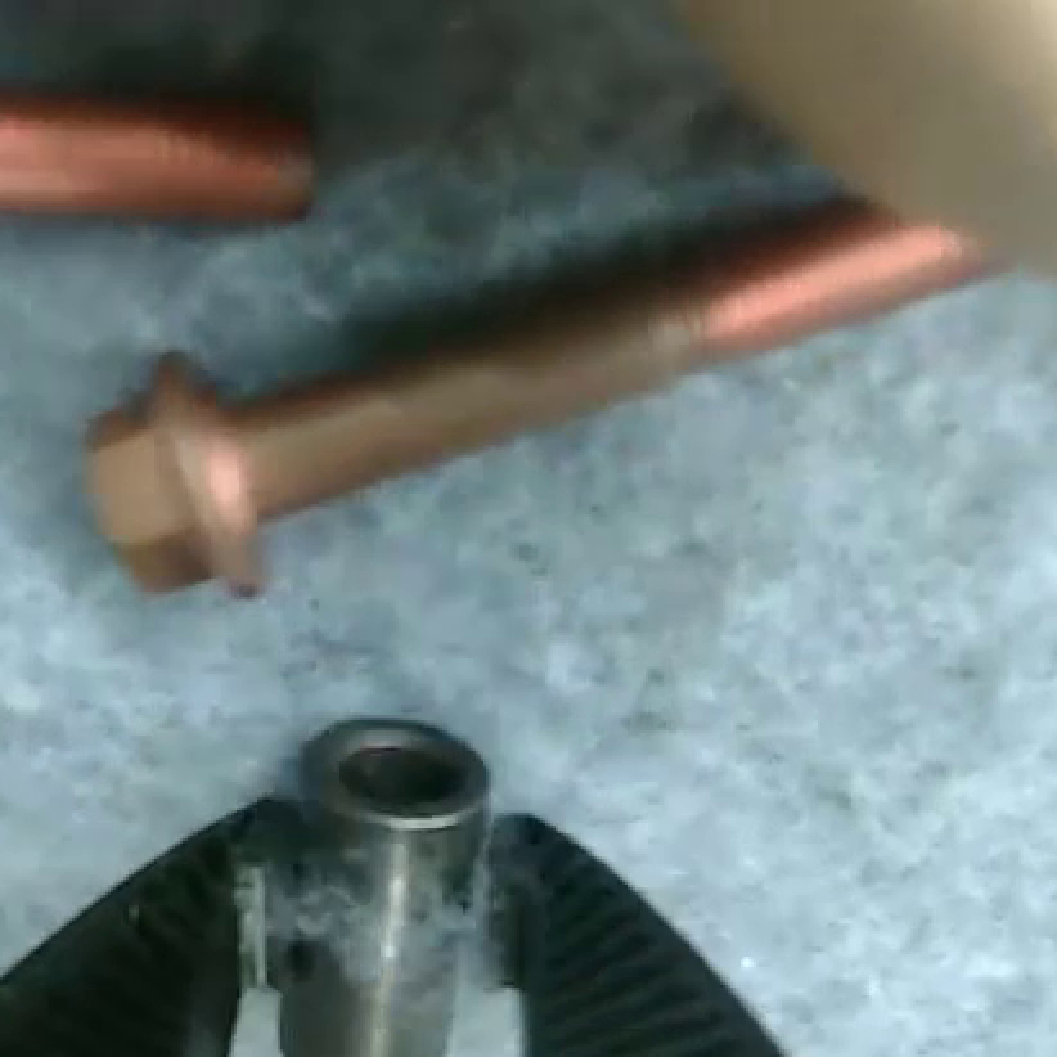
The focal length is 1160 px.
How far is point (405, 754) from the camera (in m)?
0.110
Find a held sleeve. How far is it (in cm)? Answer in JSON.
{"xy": [381, 903], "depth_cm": 10.3}
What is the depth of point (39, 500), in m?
0.102
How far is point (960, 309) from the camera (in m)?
0.094
